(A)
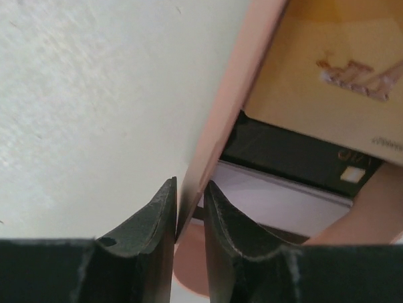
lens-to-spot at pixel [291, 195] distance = 16.8 centimetres
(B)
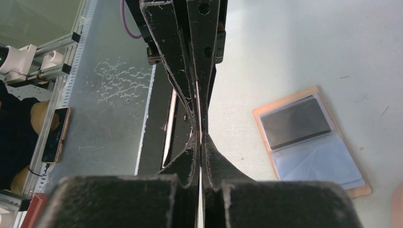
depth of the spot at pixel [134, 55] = 54.2 centimetres
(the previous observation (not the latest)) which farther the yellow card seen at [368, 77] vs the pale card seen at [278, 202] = the pale card
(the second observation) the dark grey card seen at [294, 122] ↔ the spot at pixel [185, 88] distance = 20.7 centimetres
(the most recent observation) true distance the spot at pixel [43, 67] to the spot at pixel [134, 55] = 45.7 centimetres
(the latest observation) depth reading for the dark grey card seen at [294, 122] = 30.4 centimetres
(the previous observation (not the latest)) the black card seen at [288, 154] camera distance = 15.5 centimetres
